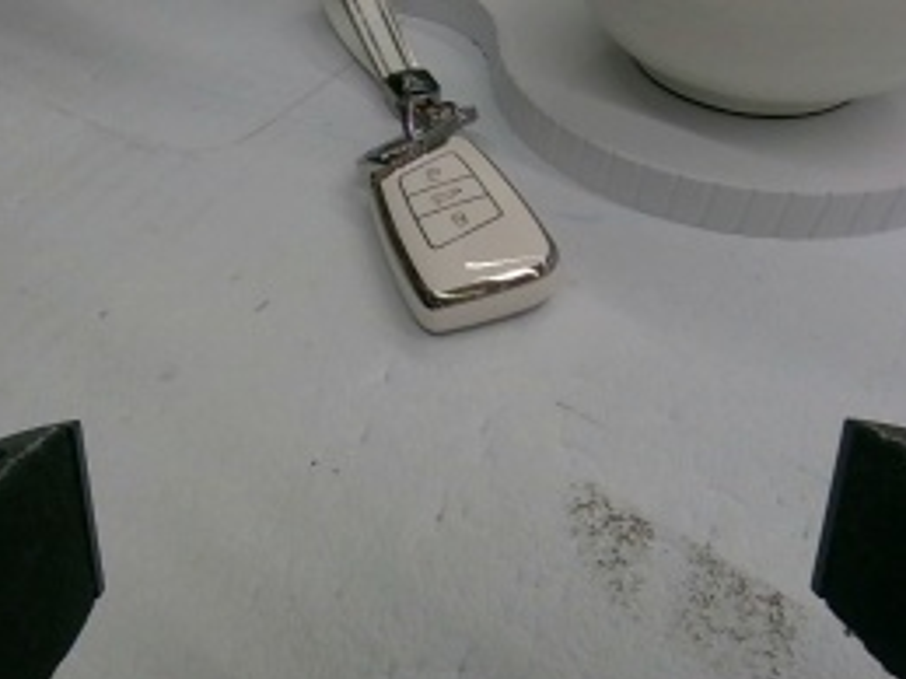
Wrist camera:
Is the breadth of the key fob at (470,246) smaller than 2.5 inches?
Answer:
yes
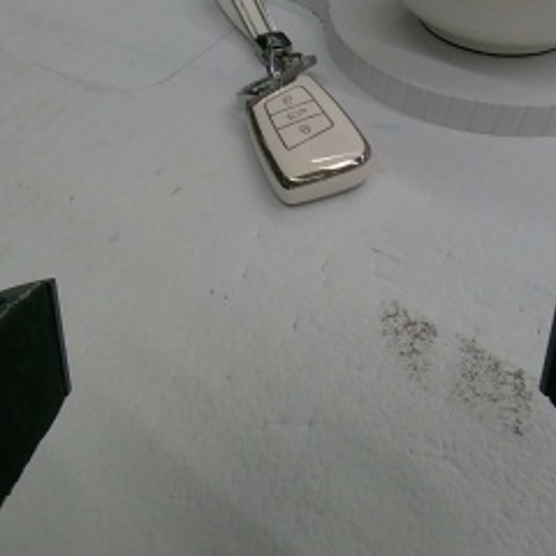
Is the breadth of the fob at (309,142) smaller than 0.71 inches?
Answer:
no
